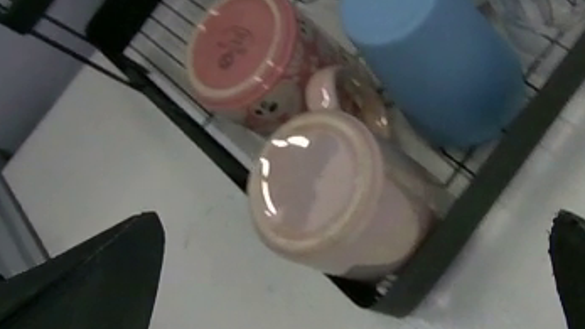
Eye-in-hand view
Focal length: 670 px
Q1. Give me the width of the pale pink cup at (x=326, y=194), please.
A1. Around 10.3 cm

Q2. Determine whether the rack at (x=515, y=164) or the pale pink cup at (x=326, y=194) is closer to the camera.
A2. The pale pink cup

